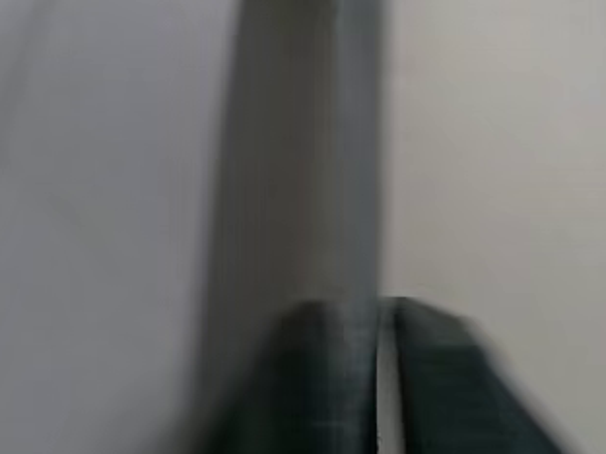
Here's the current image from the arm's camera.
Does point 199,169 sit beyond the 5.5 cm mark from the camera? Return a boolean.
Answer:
true
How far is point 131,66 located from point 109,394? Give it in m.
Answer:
0.065 m
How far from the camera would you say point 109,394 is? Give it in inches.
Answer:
4.2 in
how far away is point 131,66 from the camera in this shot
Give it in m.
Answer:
0.144 m
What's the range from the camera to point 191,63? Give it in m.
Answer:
0.147 m
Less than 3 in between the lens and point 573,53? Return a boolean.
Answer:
false
